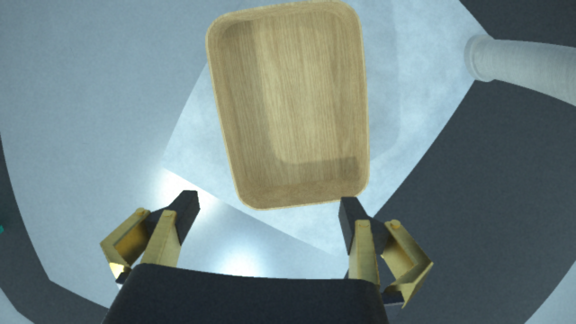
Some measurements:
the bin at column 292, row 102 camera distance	39.9 cm
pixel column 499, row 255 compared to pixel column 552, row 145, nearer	pixel column 552, row 145
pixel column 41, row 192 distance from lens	47.0 cm
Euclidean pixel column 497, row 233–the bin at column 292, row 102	196.3 cm
